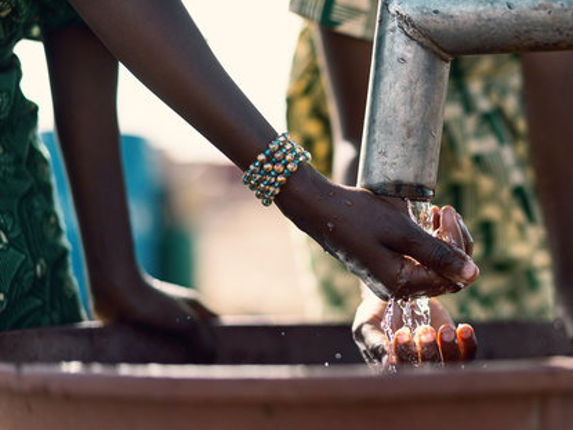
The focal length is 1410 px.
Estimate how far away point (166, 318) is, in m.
1.65
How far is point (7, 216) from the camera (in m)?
1.52
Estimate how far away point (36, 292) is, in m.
1.58
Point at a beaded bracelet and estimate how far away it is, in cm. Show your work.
Location: (274, 167)
Opposite edges: (256, 192), (294, 143)
Apparent size = √((294 − 256)² + (192 − 143)²) = 62 px
True size ≈ 5.8 cm
Distance = focal length × true size / apparent size = 1410 × 5.8 / 62 = 131.9 cm
